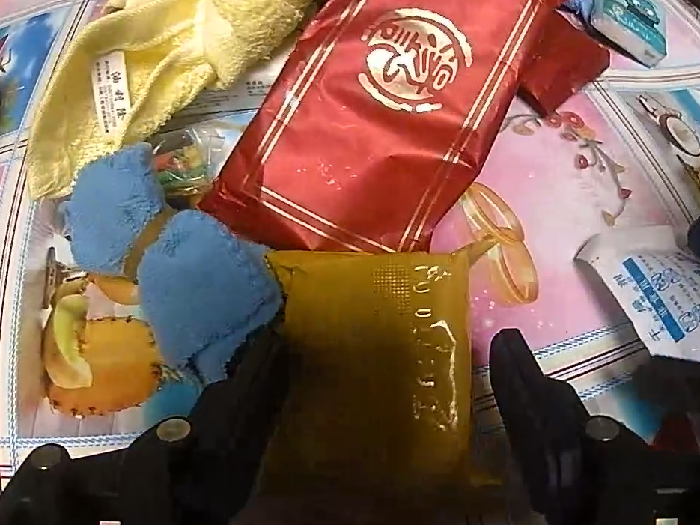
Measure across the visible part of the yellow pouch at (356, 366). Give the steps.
Physical size ≈ 4.2 cm
Edge pixels: (294, 365), (470, 370)
Size in pixels = √((470 − 294)² + (370 − 365)²) = 176 px
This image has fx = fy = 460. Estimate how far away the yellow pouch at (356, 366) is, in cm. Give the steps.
Distance = focal length × physical size ÷ size in pixels = 460 × 4.2 ÷ 176 = 11.0 cm
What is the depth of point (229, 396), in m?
0.086
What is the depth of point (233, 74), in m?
0.152
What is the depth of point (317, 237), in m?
0.138
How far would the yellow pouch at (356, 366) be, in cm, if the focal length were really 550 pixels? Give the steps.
Distance = focal length × physical size ÷ size in pixels = 550 × 4.2 ÷ 176 = 13.1 cm
